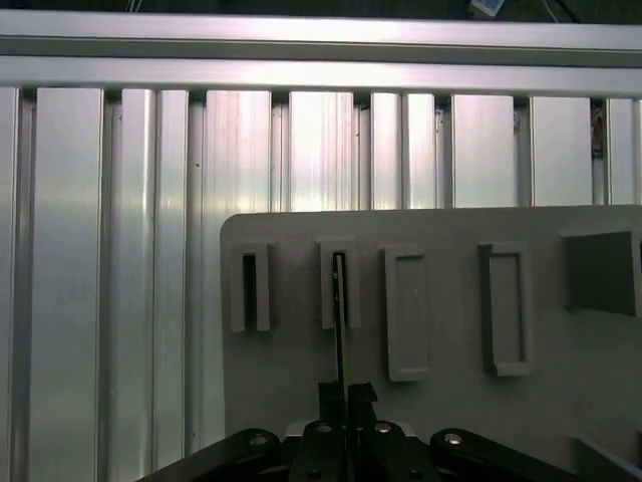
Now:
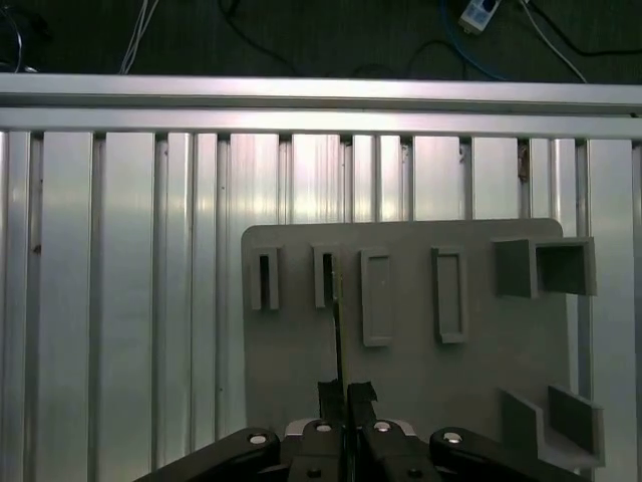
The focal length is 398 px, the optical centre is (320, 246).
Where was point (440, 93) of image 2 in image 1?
[488, 39]
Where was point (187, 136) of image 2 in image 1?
[147, 93]
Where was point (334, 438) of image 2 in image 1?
on the gripper
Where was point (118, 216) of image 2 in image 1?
[54, 202]
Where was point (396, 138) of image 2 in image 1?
[429, 97]
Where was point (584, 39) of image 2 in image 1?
hidden
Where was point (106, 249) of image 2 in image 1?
[37, 247]
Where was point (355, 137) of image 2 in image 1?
[374, 96]
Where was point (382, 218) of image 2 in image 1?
[411, 206]
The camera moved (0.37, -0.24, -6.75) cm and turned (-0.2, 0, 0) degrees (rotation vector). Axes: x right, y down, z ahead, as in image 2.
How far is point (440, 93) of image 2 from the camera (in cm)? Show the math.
Same point in image 1: (488, 39)
Lens distortion: small
With the camera's turn undone = (488, 39) rotated by (0.2, 0, 0) degrees = (488, 37)
Disparity in y = 37 - 93 = -56 px
Pixels from centre = 37 - 246 = -209 px
Depth = (focal length * move down - pixels from centre * move ahead) / disparity = (398 * (-0.24) - (-209) * (-6.75)) / (-56) = (-95.52 - 1410.75) / (-56) = -1506.27 / (-56) = 26.9 cm
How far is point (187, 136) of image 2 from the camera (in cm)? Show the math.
Same point in image 1: (147, 93)
Lens distortion: small
With the camera's turn undone = (147, 93) rotated by (0.2, 0, 0) degrees = (147, 91)
Disparity in y = 91 - 136 = -45 px
Pixels from centre = 91 - 246 = -155 px
Depth = (focal length * move down - pixels from centre * move ahead) / disparity = (398 * (-0.24) - (-155) * (-6.75)) / (-45) = (-95.52 - 1046.25) / (-45) = -1141.77 / (-45) = 25.4 cm
